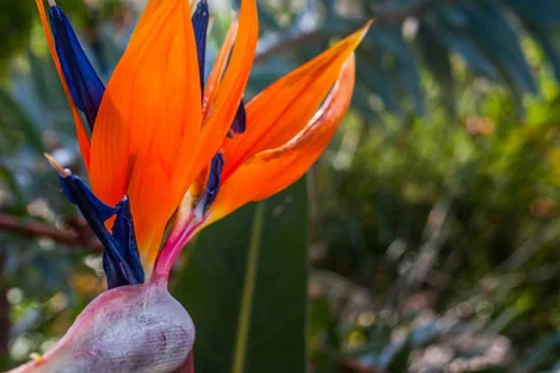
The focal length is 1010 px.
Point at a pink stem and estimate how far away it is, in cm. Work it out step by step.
Pixel: (172, 249)
Opposite edges: (154, 279), (191, 218)
Span in the image = √((191 − 154)² + (279 − 218)²) = 71 px
Real span ≈ 2.6 cm
Depth = focal length × real span / span in the image = 1010 × 2.6 / 71 = 37.0 cm
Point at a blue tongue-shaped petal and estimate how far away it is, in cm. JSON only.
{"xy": [73, 59], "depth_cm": 35.2}
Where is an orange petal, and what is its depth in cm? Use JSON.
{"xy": [150, 123], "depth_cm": 34.2}
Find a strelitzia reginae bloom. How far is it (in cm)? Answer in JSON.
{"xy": [172, 164], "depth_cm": 34.7}
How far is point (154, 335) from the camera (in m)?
0.317
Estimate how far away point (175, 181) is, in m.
0.349
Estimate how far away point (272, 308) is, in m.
0.474
